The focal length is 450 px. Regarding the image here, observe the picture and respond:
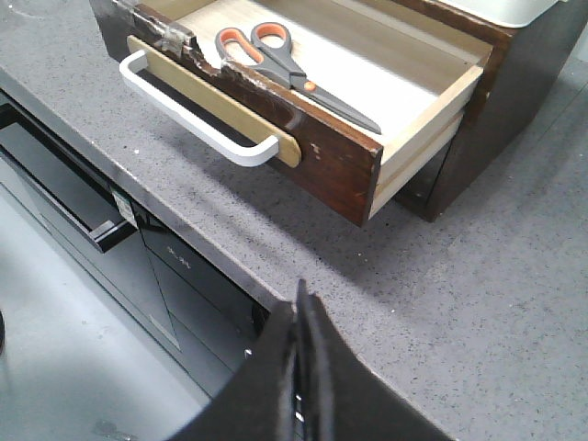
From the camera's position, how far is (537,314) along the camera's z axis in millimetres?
411

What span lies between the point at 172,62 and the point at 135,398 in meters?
1.105

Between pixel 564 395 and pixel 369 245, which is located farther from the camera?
pixel 369 245

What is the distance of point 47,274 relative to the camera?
1458 mm

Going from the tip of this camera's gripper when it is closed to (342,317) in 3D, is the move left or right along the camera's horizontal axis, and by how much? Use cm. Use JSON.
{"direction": "right", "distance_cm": 4.2}

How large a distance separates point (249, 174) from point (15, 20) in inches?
19.36

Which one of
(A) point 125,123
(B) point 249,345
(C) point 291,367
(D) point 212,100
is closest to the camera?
(C) point 291,367

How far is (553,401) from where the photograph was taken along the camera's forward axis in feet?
1.189

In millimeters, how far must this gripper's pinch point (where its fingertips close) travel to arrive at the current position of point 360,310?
302

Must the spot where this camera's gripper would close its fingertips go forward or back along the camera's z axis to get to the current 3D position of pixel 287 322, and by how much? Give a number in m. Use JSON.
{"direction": "back", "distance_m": 0.018}

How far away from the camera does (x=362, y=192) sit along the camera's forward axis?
30.6cm

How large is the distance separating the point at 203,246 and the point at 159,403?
3.006 ft

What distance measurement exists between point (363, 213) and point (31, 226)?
1574 mm

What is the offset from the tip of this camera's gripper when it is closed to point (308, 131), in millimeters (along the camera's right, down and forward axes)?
(9, -85, 190)

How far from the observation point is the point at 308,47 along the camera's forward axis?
46.7 cm

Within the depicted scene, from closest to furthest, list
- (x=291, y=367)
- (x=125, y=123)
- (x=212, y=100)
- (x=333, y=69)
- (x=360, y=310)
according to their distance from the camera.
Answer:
(x=291, y=367)
(x=212, y=100)
(x=360, y=310)
(x=333, y=69)
(x=125, y=123)

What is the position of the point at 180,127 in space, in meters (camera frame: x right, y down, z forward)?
(-0.136, -0.102, 0.558)

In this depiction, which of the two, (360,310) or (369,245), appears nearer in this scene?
(360,310)

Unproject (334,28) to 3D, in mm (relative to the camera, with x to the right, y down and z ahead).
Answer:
(47, -196, 490)

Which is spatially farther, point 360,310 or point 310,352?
point 360,310

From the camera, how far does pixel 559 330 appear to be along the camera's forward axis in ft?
1.319

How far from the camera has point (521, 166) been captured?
0.535m

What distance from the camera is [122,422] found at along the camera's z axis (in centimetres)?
118.5

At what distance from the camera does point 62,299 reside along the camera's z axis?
4.600 ft

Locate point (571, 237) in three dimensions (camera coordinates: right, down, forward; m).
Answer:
(0.289, 0.028, 0.470)

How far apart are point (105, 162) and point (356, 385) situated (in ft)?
1.723

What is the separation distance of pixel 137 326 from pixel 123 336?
1.81 inches
